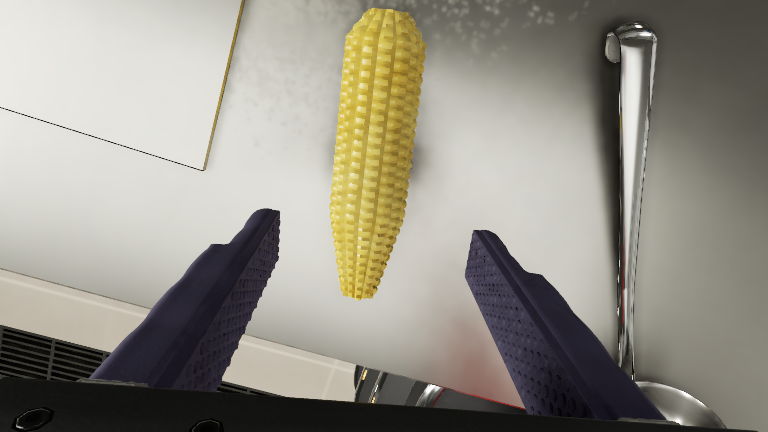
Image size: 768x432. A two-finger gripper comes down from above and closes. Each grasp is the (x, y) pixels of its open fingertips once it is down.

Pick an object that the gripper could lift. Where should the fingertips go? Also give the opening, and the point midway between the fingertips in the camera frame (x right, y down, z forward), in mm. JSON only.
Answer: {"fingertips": [[316, 156], [426, 168]], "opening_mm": 68, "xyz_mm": [-7, -33, 280]}

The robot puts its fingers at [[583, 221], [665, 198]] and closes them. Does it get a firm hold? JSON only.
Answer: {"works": true}

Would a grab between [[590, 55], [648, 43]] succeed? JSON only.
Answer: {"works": false, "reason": "off_balance"}

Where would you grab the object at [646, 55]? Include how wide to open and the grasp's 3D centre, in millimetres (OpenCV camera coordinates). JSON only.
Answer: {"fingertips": [[597, 228], [648, 218]], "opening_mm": 36, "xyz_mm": [163, 5, 312]}

